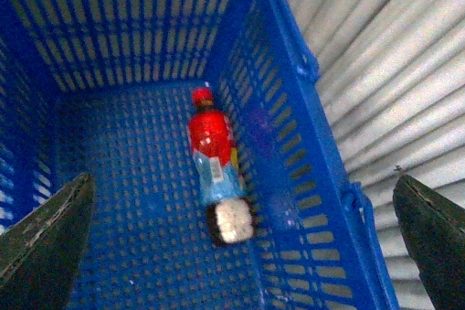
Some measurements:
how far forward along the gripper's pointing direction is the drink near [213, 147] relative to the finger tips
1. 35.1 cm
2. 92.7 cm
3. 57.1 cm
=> 1
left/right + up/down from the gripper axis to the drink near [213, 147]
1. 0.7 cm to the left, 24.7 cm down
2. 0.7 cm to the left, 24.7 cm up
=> 1
